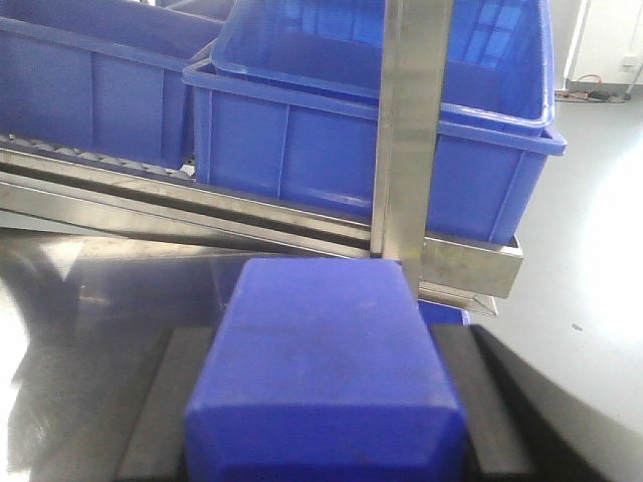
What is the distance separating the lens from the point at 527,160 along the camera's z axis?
607 millimetres

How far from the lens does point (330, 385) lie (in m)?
0.08

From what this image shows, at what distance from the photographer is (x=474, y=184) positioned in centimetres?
63.0

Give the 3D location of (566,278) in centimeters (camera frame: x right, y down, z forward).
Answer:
(91.7, 20.6, 188.3)

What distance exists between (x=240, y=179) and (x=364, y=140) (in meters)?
0.18

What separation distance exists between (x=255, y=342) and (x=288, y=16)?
88.0 cm

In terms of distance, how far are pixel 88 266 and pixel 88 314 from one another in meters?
0.10

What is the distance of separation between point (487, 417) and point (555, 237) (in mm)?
2294

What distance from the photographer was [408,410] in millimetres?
73

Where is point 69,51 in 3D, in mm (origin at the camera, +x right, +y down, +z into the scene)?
(-339, -233, 681)

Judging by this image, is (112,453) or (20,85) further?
(20,85)

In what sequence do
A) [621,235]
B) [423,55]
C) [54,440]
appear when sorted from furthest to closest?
1. [621,235]
2. [423,55]
3. [54,440]

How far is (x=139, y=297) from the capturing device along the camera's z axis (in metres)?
0.55

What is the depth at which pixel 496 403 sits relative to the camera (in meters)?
0.09

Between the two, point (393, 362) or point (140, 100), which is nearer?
point (393, 362)

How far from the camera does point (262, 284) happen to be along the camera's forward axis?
109mm

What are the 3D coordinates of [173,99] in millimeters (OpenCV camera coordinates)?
(-208, -175, 706)

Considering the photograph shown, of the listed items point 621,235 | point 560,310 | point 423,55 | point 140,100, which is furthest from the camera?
point 621,235

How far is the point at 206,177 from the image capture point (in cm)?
68.8

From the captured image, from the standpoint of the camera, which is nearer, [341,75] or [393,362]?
[393,362]

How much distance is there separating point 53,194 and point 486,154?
0.55 m

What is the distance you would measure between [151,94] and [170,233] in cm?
20.1

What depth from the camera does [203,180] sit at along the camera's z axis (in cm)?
69.0
